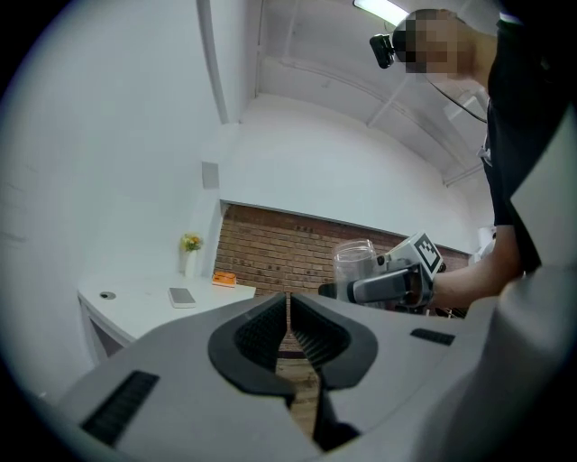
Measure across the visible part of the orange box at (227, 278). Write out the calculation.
True size ≈ 16.4 cm
Edge pixels: (212, 277), (237, 280)
Apparent size = sqrt((237 - 212)^2 + (280 - 277)^2) = 25 px
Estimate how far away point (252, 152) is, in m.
1.190
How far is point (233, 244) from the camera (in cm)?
117.1
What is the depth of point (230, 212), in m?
1.216
